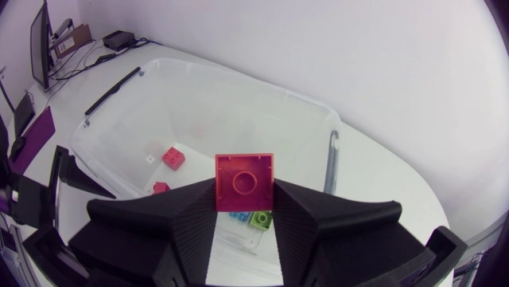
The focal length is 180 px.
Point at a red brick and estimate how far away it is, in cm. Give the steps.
Location: (243, 179)
Endpoints: (244, 153), (245, 211)
Size in the image = sqrt((245 - 244)^2 + (211 - 153)^2) = 58 px
Actual size ≈ 3.3 cm
Distance from the camera = focal length * actual size / size in the image = 180 * 3.3 / 58 = 10.2 cm
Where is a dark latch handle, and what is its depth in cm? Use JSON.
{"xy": [332, 163], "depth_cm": 16.9}
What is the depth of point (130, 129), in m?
0.235
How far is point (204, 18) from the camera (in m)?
0.483
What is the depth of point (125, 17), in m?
0.673
